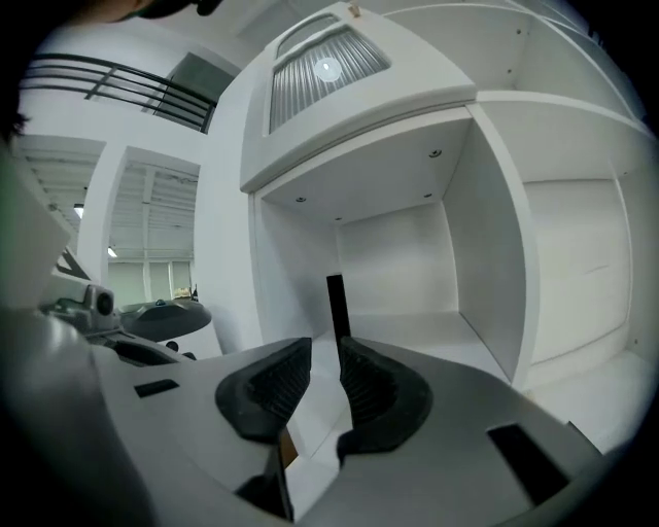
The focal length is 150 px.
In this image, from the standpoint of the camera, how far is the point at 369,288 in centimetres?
35.8

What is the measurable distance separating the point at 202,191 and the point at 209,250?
2.031ft

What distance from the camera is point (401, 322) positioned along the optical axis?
0.274 m

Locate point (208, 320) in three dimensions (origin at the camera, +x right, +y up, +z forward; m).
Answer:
(-0.563, -0.278, 0.593)

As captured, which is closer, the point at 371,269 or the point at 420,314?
the point at 420,314

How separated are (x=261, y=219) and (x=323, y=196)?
97 millimetres

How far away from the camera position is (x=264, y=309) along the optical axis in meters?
0.196

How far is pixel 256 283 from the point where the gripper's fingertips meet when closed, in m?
0.134

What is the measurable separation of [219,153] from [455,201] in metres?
1.444

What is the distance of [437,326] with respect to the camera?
0.218 metres

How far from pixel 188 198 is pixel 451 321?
289.7cm

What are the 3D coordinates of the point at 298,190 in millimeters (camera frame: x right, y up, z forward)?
(-42, 95, 196)

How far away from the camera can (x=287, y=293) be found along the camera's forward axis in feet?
0.729

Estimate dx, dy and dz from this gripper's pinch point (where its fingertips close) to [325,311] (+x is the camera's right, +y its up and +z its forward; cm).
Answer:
(0.0, -4.7, 19.4)

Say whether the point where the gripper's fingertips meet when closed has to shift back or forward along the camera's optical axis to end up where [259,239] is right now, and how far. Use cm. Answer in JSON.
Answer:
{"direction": "forward", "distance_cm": 9.2}

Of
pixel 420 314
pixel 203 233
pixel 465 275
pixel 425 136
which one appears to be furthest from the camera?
pixel 203 233

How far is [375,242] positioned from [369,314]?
6.78 inches

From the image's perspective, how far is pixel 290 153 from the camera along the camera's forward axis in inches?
5.92

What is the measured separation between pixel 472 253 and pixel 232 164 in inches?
44.69

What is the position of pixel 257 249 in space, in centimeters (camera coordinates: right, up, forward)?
(-9.6, 1.6, 19.9)

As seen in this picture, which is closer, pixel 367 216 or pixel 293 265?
pixel 293 265

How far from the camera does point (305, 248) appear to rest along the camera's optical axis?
272 mm

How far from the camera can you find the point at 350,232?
380 millimetres

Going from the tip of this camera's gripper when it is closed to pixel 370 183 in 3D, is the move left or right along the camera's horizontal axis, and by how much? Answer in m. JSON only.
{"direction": "right", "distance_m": 0.063}

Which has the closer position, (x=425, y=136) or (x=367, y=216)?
(x=425, y=136)

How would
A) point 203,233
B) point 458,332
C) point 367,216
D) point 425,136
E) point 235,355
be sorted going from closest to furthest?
point 235,355
point 425,136
point 458,332
point 367,216
point 203,233

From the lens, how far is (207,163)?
41.64 inches
